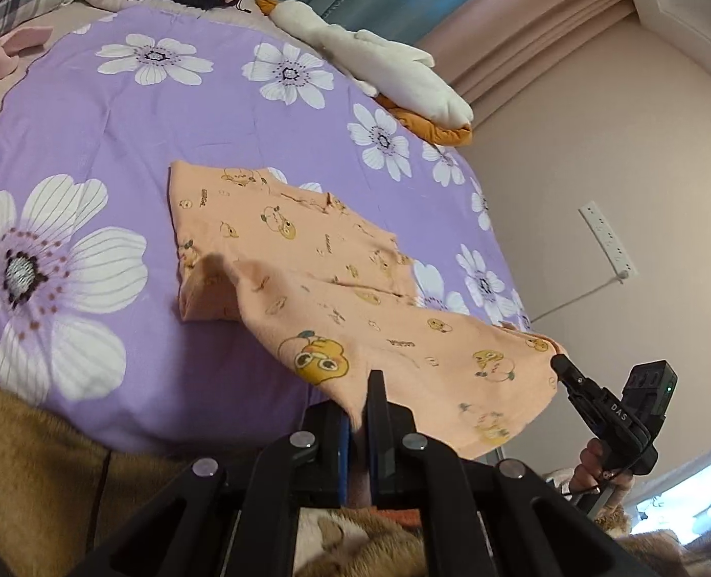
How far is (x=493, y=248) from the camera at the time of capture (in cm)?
101.9

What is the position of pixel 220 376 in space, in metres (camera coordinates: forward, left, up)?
(0.229, 0.109, -0.070)

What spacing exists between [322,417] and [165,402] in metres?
0.172

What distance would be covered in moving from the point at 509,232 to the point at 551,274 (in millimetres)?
322

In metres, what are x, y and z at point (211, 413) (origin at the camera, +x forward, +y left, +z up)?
(0.211, 0.112, -0.096)

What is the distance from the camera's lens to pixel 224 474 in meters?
0.063

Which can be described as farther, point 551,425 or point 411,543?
point 551,425

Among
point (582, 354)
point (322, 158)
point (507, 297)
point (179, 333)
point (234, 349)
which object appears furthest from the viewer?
point (582, 354)

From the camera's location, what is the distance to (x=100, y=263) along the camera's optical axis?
19.4 centimetres

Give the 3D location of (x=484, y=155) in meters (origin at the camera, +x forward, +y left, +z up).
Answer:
(1.628, -0.757, 0.791)

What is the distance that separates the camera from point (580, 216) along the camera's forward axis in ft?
3.772

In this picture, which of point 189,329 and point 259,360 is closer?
point 189,329

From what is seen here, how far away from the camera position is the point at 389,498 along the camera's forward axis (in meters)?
0.061

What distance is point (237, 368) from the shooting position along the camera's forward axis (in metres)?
0.242

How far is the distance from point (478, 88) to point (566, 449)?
1.919 m

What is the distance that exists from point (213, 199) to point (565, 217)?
57.95 inches

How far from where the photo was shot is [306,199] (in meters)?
0.432

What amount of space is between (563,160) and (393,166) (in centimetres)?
114.3

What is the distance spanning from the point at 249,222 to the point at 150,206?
0.378ft

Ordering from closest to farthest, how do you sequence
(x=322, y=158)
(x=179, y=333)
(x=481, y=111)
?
(x=179, y=333)
(x=322, y=158)
(x=481, y=111)

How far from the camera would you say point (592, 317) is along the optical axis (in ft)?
3.406

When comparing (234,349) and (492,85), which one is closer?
(234,349)

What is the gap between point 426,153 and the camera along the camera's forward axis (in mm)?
891
